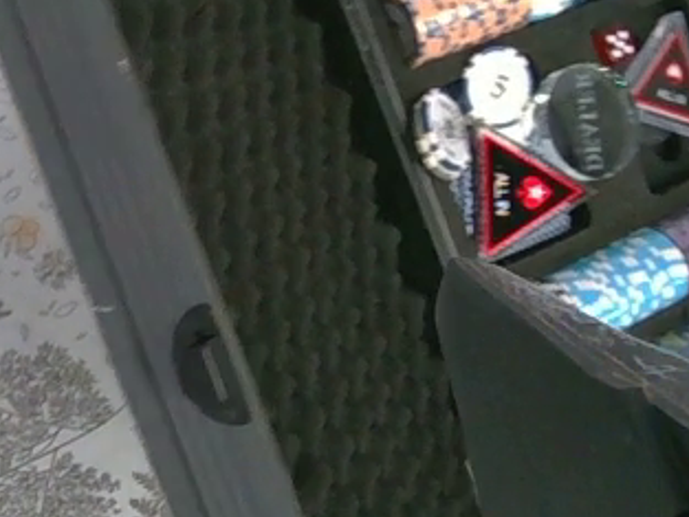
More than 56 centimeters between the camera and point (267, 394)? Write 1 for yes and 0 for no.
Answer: 0
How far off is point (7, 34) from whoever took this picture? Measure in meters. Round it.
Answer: 0.25 meters.
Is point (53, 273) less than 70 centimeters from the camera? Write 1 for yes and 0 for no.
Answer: 1
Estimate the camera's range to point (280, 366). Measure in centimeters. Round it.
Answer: 32 centimeters.
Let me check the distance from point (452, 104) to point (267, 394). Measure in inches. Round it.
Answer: 8 inches.
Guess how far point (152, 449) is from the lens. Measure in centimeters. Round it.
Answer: 27 centimeters.
